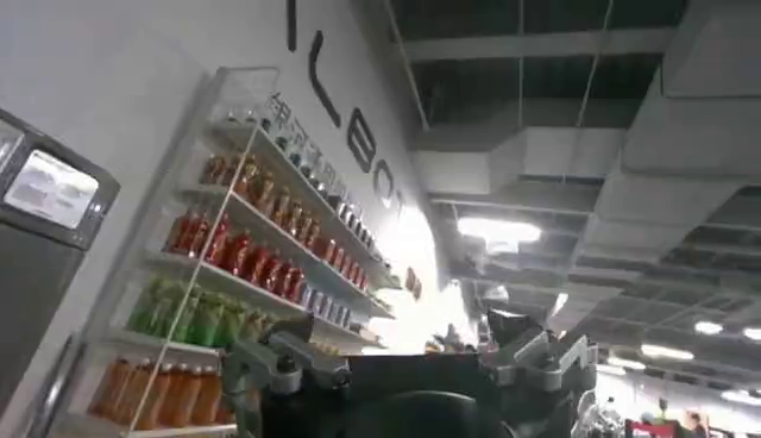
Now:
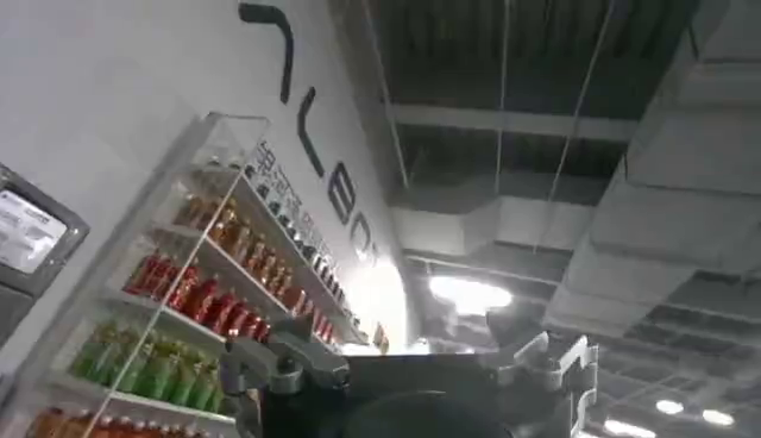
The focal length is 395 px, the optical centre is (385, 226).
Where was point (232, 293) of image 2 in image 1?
[264, 246]
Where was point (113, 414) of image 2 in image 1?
[172, 362]
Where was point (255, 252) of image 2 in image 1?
[281, 205]
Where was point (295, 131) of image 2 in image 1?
[307, 81]
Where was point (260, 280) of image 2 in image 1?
[290, 232]
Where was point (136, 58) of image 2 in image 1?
[137, 17]
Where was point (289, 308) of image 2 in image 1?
[320, 258]
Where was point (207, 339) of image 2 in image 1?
[247, 291]
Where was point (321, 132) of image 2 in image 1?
[334, 79]
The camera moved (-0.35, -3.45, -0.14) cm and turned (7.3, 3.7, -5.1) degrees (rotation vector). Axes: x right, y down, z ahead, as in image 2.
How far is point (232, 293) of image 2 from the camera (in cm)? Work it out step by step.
In image 1: (264, 246)
Lens distortion: small
Without the rotation = (264, 246) rotated by (-7.3, -3.7, 5.1) degrees = (230, 286)
Parallax in y = 286 − 293 = -7 px, too small to triangulate
Depth by eye ≈ 187.1 cm
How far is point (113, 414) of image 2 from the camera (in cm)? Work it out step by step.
In image 1: (172, 362)
Lens distortion: small
Without the rotation = (172, 362) rotated by (-7.3, -3.7, 5.1) degrees = (110, 405)
Parallax in y = 405 − 414 = -9 px, too small to triangulate
Depth by eye ≈ 142.2 cm
